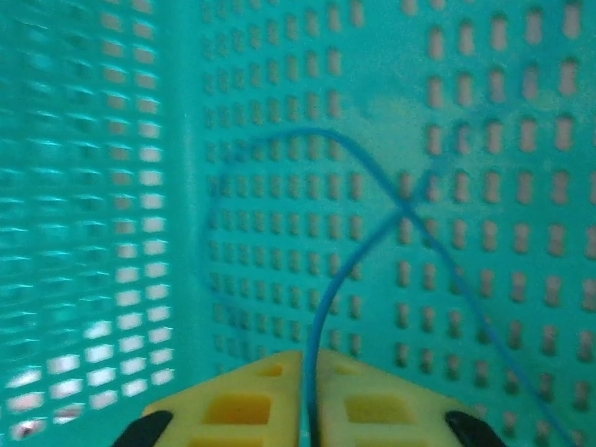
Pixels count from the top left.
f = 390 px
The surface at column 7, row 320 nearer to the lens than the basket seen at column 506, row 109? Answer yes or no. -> No.
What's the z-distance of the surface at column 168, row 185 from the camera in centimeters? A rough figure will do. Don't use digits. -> Eighteen centimetres.
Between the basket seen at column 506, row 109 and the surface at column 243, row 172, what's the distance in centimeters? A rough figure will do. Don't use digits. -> Ten centimetres.
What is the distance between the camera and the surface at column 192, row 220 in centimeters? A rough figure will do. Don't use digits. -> Nineteen centimetres.
